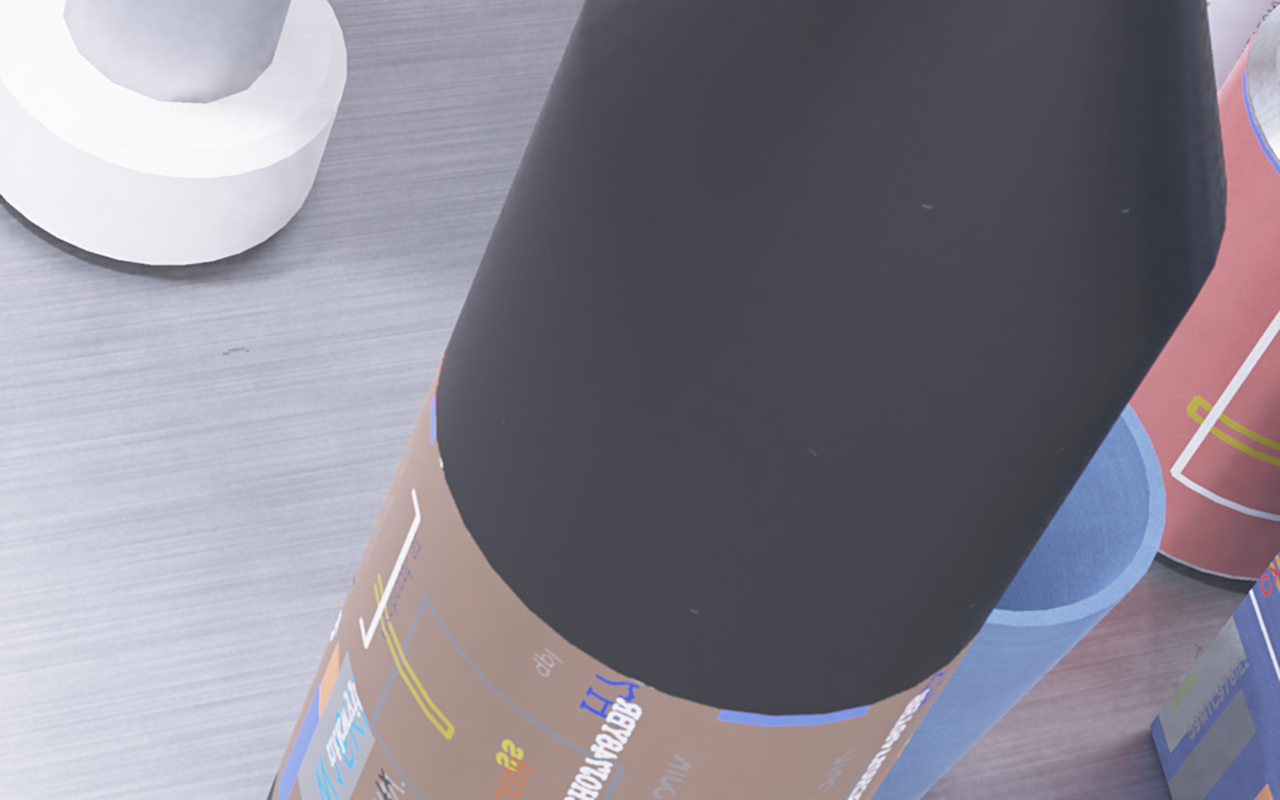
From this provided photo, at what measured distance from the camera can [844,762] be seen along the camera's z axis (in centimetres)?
50.9

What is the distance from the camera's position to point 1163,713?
702 mm

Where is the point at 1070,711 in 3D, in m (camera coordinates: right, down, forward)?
(0.086, 0.062, 0.705)

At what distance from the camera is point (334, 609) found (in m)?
0.669

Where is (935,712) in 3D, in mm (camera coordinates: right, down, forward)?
(52, 55, 628)

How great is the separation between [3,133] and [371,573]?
0.194 m

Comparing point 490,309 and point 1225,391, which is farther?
point 1225,391

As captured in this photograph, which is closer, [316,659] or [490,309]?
[490,309]

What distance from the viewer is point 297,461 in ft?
2.256

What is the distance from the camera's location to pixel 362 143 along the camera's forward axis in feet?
2.435

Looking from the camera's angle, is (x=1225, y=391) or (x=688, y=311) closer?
(x=688, y=311)

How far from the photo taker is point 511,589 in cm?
48.9

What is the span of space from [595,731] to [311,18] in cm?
25.4

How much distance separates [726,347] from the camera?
0.435 meters

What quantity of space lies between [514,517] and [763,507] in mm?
44

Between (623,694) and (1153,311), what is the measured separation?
0.316ft

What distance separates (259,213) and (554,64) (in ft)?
0.317

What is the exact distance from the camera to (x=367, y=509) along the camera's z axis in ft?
2.249

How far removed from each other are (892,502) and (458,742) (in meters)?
0.096

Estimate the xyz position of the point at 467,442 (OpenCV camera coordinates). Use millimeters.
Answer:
(-24, 6, 489)

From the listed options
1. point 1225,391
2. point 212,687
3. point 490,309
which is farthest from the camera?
point 1225,391

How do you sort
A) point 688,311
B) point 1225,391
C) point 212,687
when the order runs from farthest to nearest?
point 1225,391
point 212,687
point 688,311

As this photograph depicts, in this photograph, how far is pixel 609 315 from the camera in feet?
1.466
